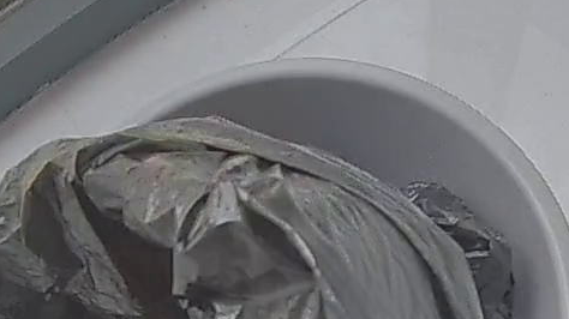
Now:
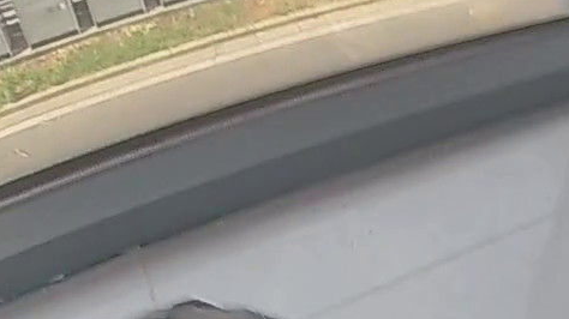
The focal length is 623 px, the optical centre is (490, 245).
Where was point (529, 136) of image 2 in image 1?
out of view
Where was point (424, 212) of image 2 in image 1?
out of view
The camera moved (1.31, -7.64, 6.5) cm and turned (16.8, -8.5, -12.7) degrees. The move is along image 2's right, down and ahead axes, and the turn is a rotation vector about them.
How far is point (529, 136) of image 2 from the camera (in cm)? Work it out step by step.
Same point in image 1: out of view, so can't triangulate
Estimated depth ≈ 69.1 cm
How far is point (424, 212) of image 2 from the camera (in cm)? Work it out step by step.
Same point in image 1: out of view, so can't triangulate
Estimated depth ≈ 60.5 cm
